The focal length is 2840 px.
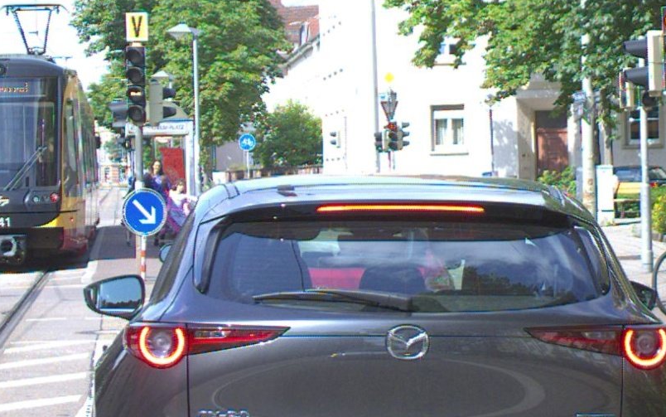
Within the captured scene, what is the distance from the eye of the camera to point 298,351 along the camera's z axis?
297 inches

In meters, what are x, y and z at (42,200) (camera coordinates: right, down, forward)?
(-4.57, -0.13, 44.74)

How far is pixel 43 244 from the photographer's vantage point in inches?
1751

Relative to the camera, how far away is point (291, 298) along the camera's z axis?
27.3 feet

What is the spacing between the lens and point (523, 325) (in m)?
7.75

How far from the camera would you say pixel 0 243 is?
149ft

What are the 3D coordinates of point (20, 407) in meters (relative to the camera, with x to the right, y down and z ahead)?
(-2.05, 1.29, 18.56)

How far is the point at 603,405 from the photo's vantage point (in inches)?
302

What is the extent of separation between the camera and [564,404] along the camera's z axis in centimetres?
774

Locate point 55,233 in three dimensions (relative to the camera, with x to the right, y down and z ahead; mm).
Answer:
(-4453, 398, 45601)

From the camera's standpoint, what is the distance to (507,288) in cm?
835

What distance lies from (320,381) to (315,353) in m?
0.08

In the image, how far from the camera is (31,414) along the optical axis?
18.0 meters
